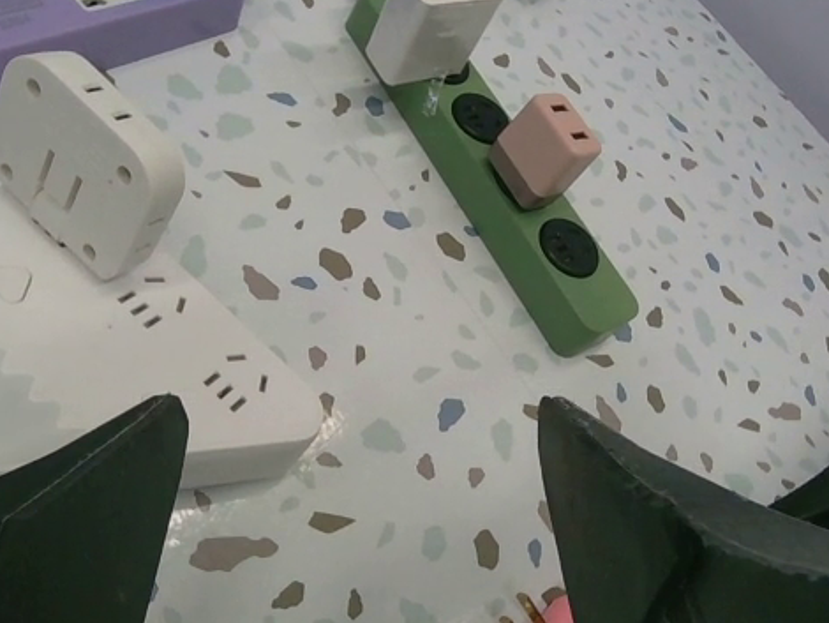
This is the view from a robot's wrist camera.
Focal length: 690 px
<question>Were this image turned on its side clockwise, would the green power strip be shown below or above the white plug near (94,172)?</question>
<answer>below</answer>
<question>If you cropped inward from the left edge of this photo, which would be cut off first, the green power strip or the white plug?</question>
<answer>the white plug</answer>
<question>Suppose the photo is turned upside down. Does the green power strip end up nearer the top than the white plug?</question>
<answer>yes</answer>
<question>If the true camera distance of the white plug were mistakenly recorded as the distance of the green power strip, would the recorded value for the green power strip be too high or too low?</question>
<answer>too low</answer>
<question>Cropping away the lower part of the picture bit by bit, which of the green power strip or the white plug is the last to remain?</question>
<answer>the white plug</answer>
